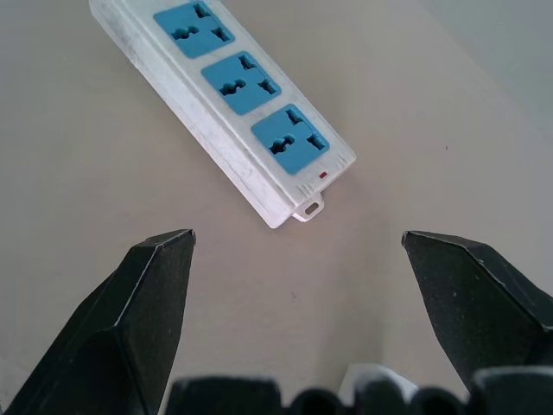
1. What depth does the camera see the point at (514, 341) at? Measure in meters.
0.062 meters
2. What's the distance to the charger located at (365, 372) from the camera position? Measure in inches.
6.9 inches
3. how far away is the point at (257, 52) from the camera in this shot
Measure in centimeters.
19.5 centimeters
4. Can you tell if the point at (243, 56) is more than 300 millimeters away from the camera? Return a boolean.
False
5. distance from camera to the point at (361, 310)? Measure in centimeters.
18.6 centimeters
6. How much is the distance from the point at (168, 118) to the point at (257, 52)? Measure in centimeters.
6.5 centimeters
